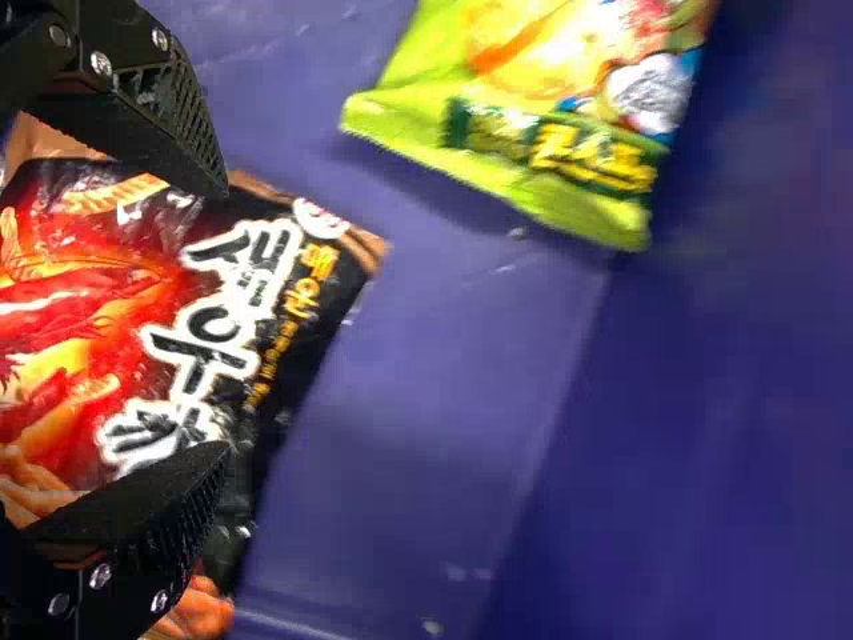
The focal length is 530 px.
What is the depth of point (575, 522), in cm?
25.1
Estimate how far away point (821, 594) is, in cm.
14.6
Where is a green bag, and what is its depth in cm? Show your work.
Location: (545, 122)
Endpoints: (398, 44), (676, 128)
Size in the image = √((676 − 398)² + (128 − 44)²) = 290 px
Physical size ≈ 14.8 cm
Distance = focal length × physical size / size in the image = 530 × 14.8 / 290 = 27.0 cm
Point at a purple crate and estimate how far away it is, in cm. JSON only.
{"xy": [427, 402], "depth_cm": 28.8}
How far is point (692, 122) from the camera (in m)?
0.269
